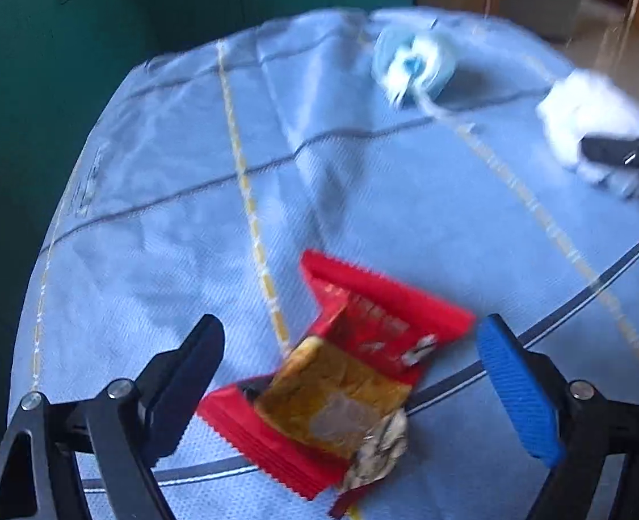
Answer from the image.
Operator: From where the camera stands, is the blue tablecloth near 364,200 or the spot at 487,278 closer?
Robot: The spot at 487,278.
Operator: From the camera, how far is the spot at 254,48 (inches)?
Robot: 12.6 inches.
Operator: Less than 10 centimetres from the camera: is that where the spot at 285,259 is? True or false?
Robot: False.
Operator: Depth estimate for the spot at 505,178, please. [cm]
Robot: 19.2 centimetres.
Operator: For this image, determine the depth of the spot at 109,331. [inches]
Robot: 6.3 inches.
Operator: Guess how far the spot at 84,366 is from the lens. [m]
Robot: 0.149 metres.
